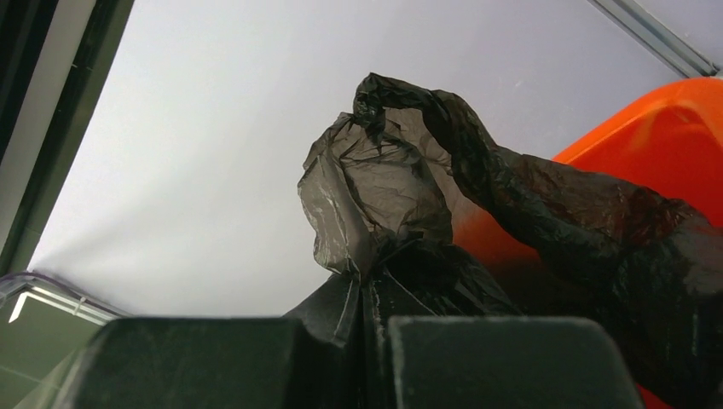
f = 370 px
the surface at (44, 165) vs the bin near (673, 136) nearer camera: the bin near (673, 136)
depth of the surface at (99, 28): 1999 millimeters
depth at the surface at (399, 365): 32 millimeters
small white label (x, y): no small white label visible
